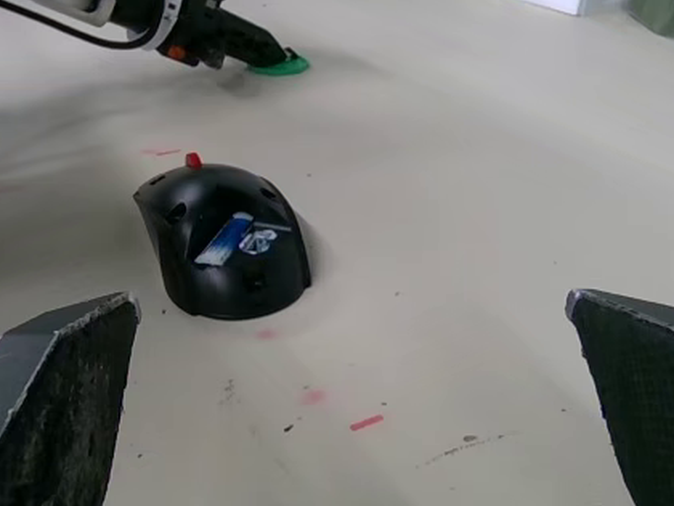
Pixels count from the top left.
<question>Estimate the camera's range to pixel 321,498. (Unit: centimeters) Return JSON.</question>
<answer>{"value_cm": 17.8}</answer>
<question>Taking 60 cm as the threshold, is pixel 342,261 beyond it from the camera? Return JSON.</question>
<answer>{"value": false}</answer>
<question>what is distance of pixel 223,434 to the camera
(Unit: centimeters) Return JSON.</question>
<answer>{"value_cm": 19.5}</answer>
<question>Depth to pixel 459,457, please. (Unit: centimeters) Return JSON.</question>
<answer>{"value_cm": 19.3}</answer>
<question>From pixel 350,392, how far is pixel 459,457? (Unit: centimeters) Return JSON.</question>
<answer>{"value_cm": 4.1}</answer>
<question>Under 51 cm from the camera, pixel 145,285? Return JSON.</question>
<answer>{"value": true}</answer>
